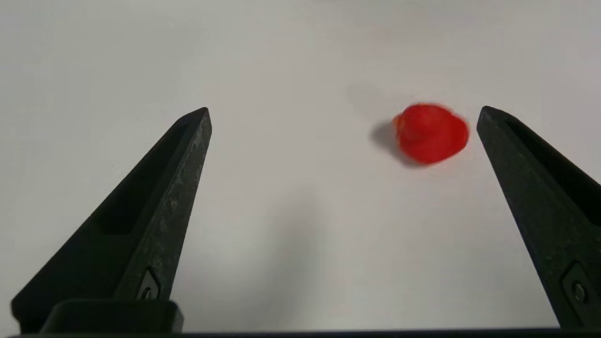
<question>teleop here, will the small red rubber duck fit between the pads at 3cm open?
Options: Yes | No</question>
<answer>No</answer>
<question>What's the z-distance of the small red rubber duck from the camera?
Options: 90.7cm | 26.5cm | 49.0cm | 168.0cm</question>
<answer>26.5cm</answer>
